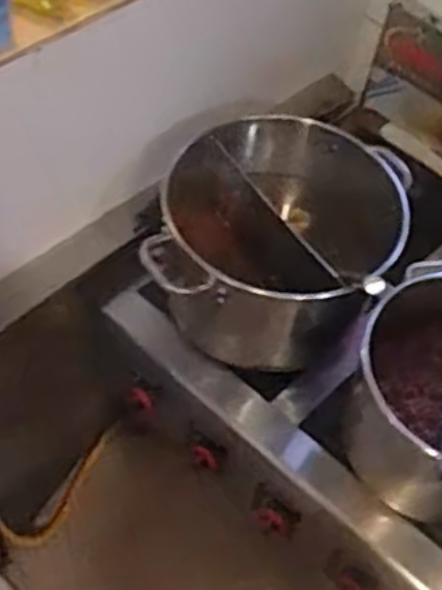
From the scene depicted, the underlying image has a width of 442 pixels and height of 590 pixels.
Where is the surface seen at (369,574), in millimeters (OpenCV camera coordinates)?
(219, 412, 1174)

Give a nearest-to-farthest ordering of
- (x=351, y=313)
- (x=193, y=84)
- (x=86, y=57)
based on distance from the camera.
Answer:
(x=351, y=313), (x=86, y=57), (x=193, y=84)

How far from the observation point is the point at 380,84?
4.954 ft

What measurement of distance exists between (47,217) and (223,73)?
1.399 feet

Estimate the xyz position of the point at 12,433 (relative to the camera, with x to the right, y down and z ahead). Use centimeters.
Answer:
(-36.0, 23.9, 137.4)

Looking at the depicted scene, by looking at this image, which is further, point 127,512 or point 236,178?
point 127,512

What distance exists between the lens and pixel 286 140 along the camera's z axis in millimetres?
1228

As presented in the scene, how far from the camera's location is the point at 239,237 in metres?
1.238

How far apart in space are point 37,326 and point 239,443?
1.207 ft

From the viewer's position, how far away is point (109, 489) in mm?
1463

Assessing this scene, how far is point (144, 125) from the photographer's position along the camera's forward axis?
1.541m

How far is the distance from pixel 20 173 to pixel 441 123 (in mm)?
770

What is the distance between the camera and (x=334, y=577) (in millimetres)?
1197

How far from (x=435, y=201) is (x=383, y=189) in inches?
13.18

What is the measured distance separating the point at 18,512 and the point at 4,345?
15.37 inches

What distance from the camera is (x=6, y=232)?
1529 mm

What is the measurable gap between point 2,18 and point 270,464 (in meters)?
0.743

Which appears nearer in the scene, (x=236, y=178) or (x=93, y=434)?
(x=236, y=178)

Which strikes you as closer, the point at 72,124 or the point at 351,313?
the point at 351,313

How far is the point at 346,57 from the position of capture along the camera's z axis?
148.5cm

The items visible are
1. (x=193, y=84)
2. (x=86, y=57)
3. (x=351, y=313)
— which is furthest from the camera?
(x=193, y=84)

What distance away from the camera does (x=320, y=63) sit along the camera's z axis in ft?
4.911

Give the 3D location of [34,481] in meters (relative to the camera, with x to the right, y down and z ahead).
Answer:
(-0.342, 0.342, 1.457)
